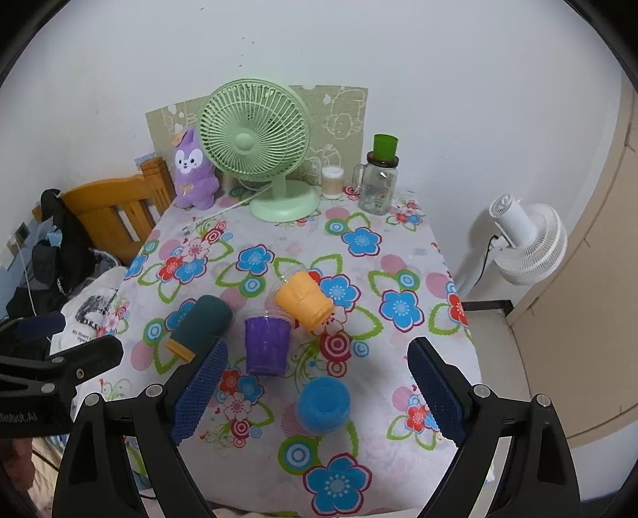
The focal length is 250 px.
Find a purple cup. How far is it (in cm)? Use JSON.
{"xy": [266, 344], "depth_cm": 30.0}
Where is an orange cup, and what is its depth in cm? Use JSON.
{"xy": [305, 301], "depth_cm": 34.7}
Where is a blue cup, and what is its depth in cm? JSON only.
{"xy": [323, 403], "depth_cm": 23.4}
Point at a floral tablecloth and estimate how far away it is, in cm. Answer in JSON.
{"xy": [398, 358], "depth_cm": 34.4}
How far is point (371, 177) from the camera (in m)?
0.511
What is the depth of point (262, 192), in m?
0.602
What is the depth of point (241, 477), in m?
0.227
